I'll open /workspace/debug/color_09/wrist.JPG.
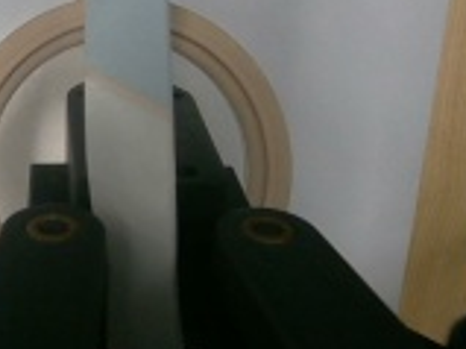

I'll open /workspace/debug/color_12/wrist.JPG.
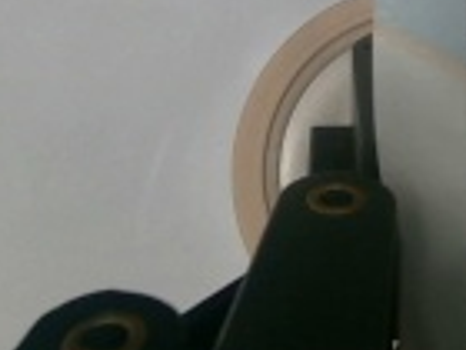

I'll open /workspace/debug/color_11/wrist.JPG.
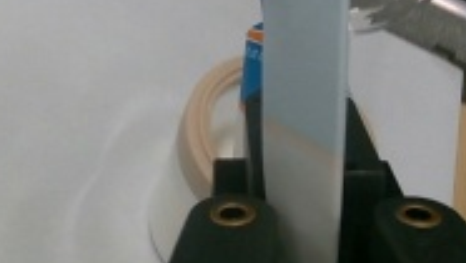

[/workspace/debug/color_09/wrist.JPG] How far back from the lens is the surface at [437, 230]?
It's 11.5 inches away.
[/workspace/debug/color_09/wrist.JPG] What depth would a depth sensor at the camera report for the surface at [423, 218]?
Somewhere near 11.4 inches.
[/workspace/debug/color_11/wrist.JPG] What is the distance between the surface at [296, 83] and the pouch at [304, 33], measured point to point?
I'd say 0.3 inches.
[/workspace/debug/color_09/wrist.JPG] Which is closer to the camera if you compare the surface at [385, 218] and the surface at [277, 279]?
The surface at [277, 279] sits closer.
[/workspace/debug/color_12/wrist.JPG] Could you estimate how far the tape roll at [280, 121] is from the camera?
Roughly 5.8 inches from the viewpoint.
